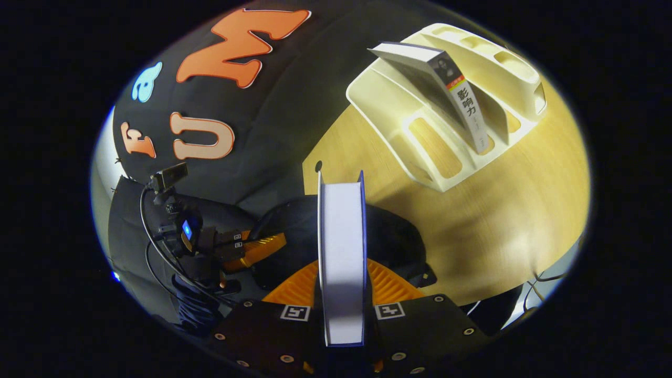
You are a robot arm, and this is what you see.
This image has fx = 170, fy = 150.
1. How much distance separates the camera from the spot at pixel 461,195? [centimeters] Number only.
24.7
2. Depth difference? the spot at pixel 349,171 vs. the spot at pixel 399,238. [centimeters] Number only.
23.8
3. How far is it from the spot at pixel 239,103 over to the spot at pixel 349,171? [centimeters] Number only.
47.2
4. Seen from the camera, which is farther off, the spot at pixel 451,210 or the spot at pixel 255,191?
spot at pixel 255,191
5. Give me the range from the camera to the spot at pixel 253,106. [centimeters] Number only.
45.6
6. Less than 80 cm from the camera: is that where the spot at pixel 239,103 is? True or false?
true
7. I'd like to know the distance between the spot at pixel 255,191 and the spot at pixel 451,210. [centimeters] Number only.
105.0
